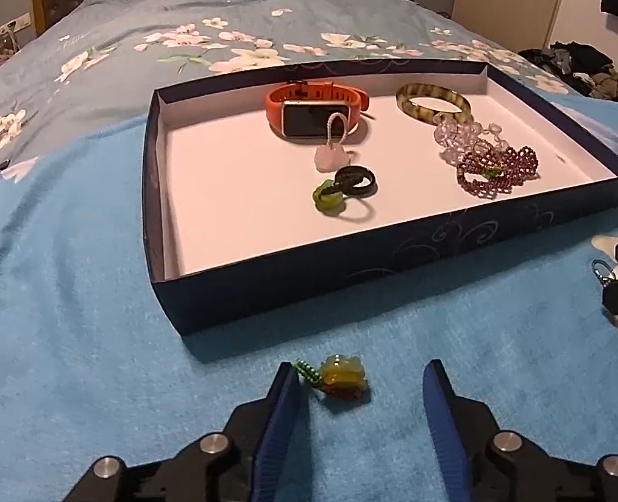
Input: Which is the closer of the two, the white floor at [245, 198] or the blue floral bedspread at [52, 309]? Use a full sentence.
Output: Of the two, the white floor at [245, 198] and the blue floral bedspread at [52, 309], the one nearest the camera is the blue floral bedspread.
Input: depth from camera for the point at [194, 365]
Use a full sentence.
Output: The estimated depth of the point at [194, 365] from the camera is 13.3cm.
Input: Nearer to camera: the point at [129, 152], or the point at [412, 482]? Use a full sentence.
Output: In the comparison between the point at [129, 152] and the point at [412, 482], the closer to the camera is the point at [412, 482].
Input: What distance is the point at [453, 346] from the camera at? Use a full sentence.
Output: Relative to the camera, the point at [453, 346] sits at a depth of 13.7cm.
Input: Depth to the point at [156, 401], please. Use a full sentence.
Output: From the lens, the point at [156, 401] is about 12.2cm away.
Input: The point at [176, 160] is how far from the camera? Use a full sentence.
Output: In this image, the depth of the point at [176, 160] is roughly 22.5cm.
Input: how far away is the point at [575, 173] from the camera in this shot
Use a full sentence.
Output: The z-distance from the camera to the point at [575, 173] is 23.1cm.
